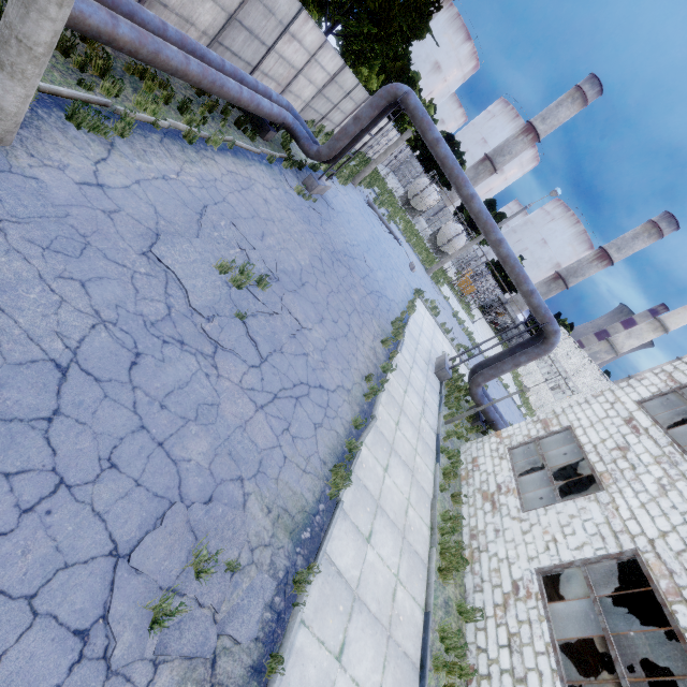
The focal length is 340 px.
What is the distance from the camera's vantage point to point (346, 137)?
13609 millimetres

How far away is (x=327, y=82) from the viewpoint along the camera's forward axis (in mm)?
18891

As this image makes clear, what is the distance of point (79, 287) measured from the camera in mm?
4734

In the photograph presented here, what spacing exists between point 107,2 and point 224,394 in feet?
27.3

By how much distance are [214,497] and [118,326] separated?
9.05 ft

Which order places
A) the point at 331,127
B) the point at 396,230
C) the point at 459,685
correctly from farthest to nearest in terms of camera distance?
1. the point at 396,230
2. the point at 331,127
3. the point at 459,685

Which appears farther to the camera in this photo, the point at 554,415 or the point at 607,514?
the point at 554,415

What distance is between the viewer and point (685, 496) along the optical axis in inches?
290

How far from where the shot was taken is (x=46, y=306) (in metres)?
4.28

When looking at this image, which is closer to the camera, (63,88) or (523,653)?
(63,88)

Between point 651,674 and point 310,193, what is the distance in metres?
25.5

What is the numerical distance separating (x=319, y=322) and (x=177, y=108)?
22.7 ft

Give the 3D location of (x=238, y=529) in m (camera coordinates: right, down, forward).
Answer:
(-1.44, 2.57, 4.74)

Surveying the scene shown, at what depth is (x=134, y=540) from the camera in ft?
12.4

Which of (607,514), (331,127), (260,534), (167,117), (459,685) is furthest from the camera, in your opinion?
(331,127)

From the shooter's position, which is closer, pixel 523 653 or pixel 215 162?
pixel 523 653

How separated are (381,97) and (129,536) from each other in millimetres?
14858

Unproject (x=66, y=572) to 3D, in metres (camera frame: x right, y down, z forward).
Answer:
(-2.62, 2.16, 3.24)

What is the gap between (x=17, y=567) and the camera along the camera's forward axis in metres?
3.03

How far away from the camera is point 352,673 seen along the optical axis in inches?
199

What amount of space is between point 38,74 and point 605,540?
1284 cm

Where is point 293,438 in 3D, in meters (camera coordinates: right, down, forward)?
(-0.95, 1.81, 6.55)

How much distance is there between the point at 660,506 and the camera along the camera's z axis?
751 centimetres
